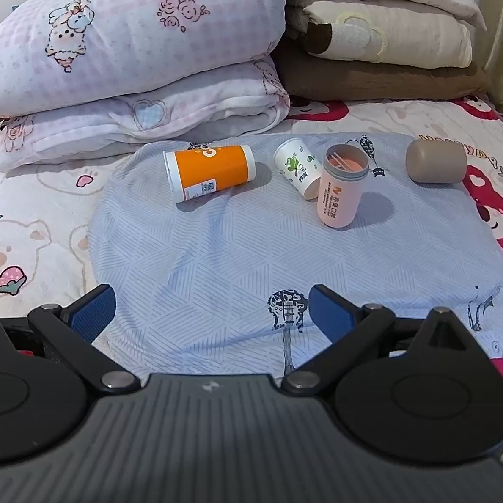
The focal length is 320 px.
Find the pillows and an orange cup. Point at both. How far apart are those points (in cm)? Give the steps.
Pillows: pixel (137, 50), depth ≈ 47.4 cm
Orange cup: pixel (209, 171), depth ≈ 46.4 cm
Difference in the image plane ≈ 24.6 cm
Depth difference = 47.4 - 46.4 = 1.0 cm
Total distance = sqrt(difference in the image plane^2 + depth difference^2) = sqrt(24.6^2 + 1.0^2) = 24.6 cm
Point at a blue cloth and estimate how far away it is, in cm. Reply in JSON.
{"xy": [247, 258], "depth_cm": 42.0}
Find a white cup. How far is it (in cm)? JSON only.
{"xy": [298, 167], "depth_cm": 45.1}
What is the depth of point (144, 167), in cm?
57.5
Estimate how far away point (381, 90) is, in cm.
64.1
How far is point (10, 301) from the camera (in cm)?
41.2
